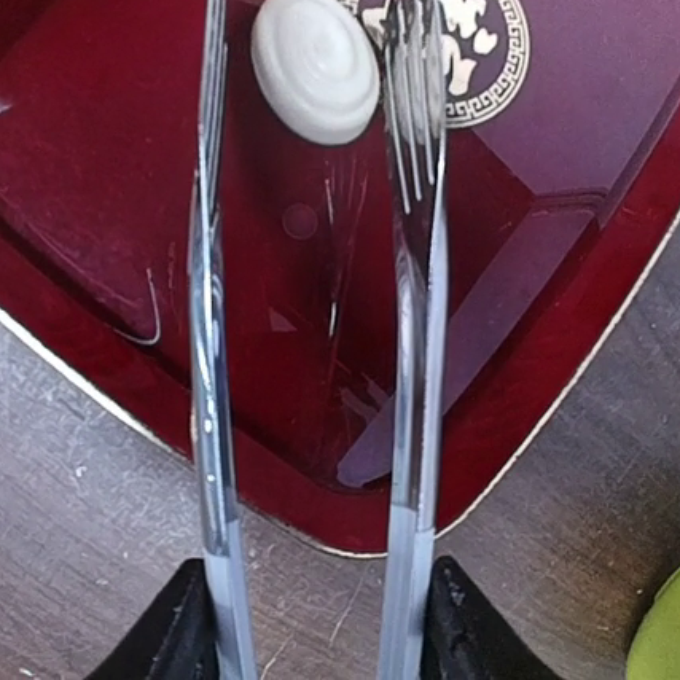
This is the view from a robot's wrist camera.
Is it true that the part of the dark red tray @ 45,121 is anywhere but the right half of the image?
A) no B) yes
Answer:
B
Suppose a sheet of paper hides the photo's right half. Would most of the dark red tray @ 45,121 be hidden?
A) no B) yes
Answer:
A
